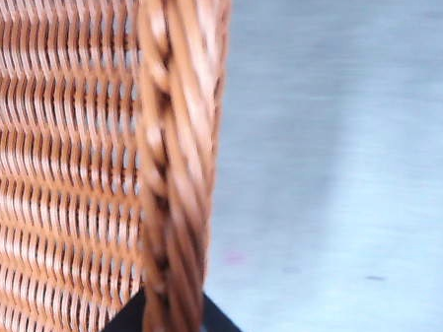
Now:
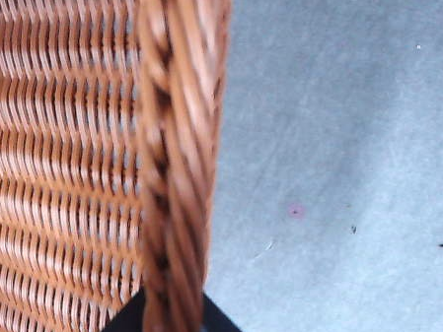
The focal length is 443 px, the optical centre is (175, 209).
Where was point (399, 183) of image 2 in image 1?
[328, 222]
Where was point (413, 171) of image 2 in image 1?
[340, 210]
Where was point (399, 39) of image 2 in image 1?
[308, 92]
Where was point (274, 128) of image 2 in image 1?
hidden
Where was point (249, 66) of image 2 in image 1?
hidden
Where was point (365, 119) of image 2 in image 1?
[289, 166]
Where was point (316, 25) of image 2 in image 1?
[232, 86]
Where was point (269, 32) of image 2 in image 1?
hidden
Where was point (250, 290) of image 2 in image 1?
out of view
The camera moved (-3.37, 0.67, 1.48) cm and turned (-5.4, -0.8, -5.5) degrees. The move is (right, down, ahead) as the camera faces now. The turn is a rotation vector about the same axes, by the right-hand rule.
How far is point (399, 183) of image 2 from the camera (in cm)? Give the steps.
Same point in image 1: (328, 222)
Lens distortion: small
With the camera's turn undone = (328, 222) rotated by (5.4, 0.8, 5.5) degrees = (335, 195)
Shift in x = 335 - 399 = -64 px
Pixels from centre = 335 - 175 = 160 px
Depth = (focal length · move right - pixels from centre · move ahead) / shift = (443 · (-3.37) - 160 · 1.48) / (-64) = (-1492.91 - 236.8) / (-64) = -1729.71 / (-64) = 27.0 cm
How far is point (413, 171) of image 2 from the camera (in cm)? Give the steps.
Same point in image 1: (340, 210)
Lens distortion: small
With the camera's turn undone = (340, 210) rotated by (5.4, 0.8, 5.5) degrees = (349, 184)
Shift in x = 349 - 413 = -64 px
Pixels from centre = 349 - 175 = 174 px
Depth = (focal length · move right - pixels from centre · move ahead) / shift = (443 · (-3.37) - 174 · 1.48) / (-64) = (-1492.91 - 257.52) / (-64) = -1750.43 / (-64) = 27.4 cm
